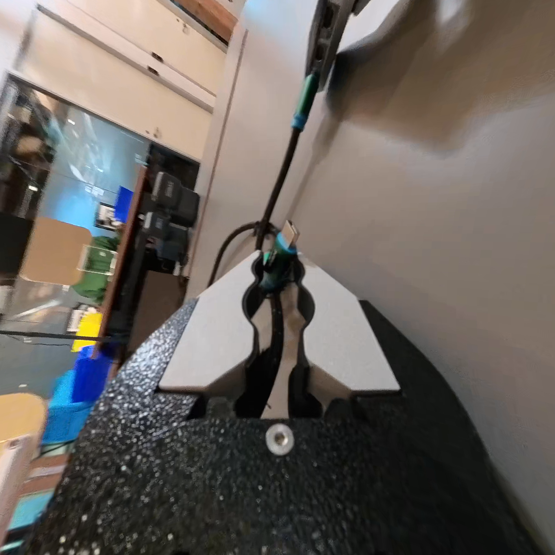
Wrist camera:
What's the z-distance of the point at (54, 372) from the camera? 297 cm
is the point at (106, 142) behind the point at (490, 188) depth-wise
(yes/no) Yes
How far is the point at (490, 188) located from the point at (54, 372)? 429 cm
